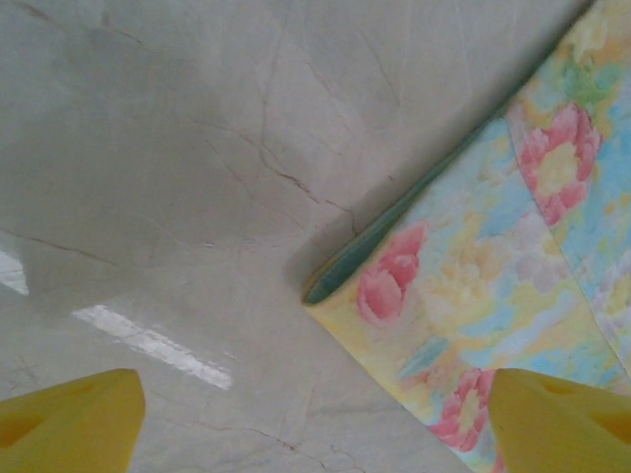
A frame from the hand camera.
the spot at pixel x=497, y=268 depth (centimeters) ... 16.0
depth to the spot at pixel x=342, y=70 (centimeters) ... 11.1
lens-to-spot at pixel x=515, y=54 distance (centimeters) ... 13.1
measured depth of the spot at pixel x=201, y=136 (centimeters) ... 10.3
